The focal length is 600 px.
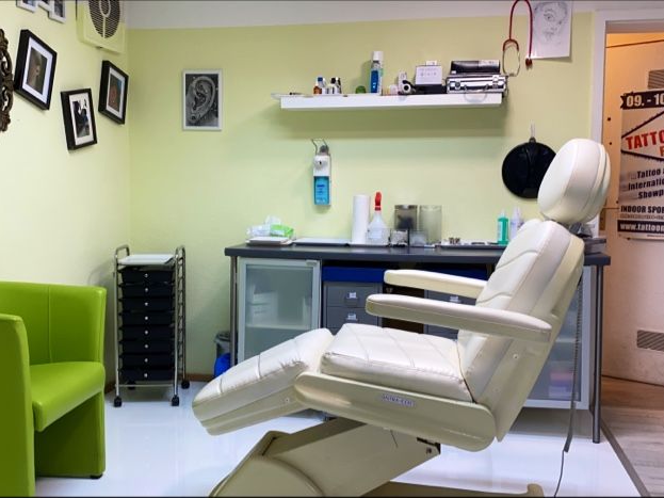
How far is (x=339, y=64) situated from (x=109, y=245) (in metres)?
1.81

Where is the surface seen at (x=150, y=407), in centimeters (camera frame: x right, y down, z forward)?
(-101, 88, 334)

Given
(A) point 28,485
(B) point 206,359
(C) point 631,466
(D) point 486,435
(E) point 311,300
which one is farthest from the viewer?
(B) point 206,359

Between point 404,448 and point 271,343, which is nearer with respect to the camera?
point 404,448

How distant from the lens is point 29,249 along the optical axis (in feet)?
9.67

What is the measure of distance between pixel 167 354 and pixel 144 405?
312mm

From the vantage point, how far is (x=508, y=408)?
5.80 feet

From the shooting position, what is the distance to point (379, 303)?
5.95ft

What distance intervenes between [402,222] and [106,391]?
6.82 ft

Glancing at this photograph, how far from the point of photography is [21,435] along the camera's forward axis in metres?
2.04

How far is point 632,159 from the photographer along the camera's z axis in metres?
4.03

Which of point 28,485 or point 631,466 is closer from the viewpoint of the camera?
point 28,485

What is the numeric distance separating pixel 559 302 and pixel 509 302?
162 mm

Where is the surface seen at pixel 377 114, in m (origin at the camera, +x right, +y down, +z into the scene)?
(0.28, -0.82, 3.71)

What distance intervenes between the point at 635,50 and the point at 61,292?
12.4 ft

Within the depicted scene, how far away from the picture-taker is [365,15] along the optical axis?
3665 millimetres

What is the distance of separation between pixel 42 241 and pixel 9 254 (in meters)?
0.27

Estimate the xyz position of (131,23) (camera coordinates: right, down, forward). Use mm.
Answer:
(-1291, -1448, 3857)

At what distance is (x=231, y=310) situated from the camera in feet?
10.7

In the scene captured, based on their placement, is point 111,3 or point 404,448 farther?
point 111,3

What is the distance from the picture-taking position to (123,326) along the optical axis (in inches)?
132

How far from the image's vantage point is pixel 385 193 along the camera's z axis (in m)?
3.73

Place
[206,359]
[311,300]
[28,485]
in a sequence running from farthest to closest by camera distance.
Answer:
[206,359]
[311,300]
[28,485]
